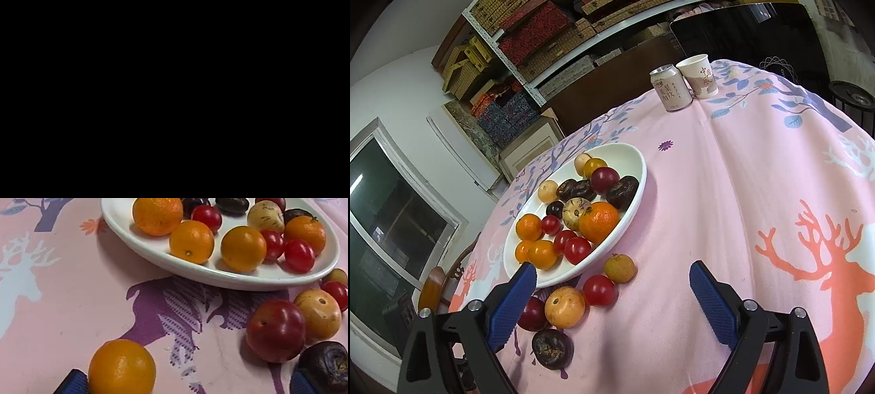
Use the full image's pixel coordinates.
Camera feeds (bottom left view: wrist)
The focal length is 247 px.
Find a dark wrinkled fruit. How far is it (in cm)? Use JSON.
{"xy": [330, 367], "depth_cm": 13.8}
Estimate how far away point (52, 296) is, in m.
0.17
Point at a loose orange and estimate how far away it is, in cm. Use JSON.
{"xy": [122, 377], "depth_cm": 11.3}
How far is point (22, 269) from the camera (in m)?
0.19
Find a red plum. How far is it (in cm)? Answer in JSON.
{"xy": [276, 329], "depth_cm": 14.2}
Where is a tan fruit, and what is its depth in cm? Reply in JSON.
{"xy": [318, 315], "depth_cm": 16.1}
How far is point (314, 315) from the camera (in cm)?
16.2
